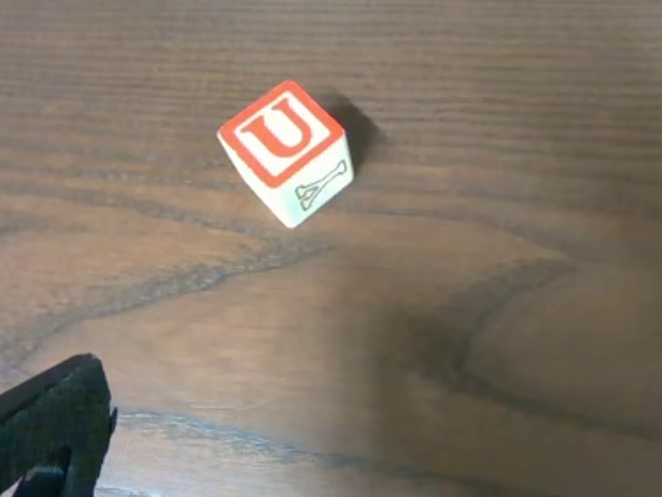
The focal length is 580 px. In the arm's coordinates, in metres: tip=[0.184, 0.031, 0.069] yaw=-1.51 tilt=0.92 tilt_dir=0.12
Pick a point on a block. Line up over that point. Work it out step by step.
Block: pixel (284, 139)
Going straight down, the gripper lands at: (399, 439)
Gap right in the image ≈ -0.034 m
Gap up in the image ≈ 0.083 m
Image right, in the arm's axes = (cos(yaw), sin(yaw)) = (cos(-1.51), sin(-1.51)) = (0.061, -0.998)
Image up, in the arm's axes = (-sin(yaw), cos(yaw)) = (0.998, 0.061)
Move = gap right · image right + gap up · image up = -0.034 · (0.061, -0.998) + 0.083 · (0.998, 0.061) = (0.081, 0.039) m
New position = tip + move = (0.184, 0.031) + (0.081, 0.039) = (0.265, 0.070) m
Length of the move = √(0.081² + 0.039²) = 0.090 m
Lined up already (within 0.02 m)? 0.090 ≥ 0.02, so no
